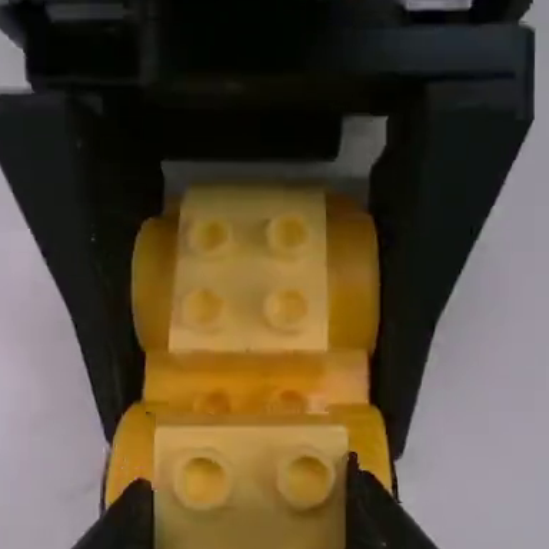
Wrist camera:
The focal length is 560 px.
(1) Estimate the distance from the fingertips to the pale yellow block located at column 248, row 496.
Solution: About 0.3 in.
